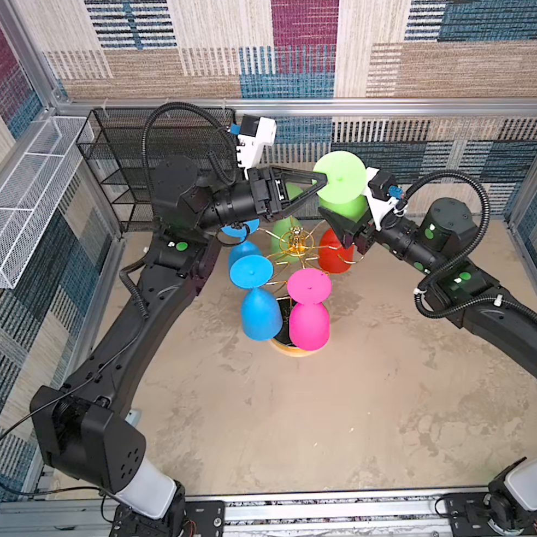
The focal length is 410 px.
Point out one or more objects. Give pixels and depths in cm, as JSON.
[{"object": "gold wine glass rack", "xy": [294, 254], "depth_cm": 77.7}, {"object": "pink wine glass", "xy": [309, 287], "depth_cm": 71.0}]
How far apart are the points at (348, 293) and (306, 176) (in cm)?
55.9
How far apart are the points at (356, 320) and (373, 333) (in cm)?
5.3
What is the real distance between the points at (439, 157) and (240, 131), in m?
0.712
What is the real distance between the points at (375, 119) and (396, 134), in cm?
7.4
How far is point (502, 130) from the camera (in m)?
1.050
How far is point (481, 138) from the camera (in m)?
1.064
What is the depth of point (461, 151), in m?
1.096
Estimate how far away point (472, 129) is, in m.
1.047
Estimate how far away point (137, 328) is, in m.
0.479
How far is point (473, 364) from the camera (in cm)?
94.5
